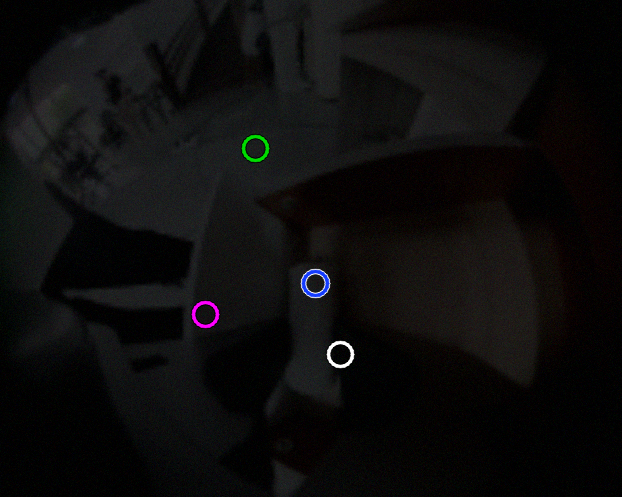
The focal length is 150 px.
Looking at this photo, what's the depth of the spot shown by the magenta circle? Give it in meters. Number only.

0.062

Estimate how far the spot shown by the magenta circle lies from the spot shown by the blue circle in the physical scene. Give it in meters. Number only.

0.064

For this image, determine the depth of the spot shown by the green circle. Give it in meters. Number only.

0.709

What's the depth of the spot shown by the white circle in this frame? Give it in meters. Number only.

0.069

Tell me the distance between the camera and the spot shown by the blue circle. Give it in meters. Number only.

0.088

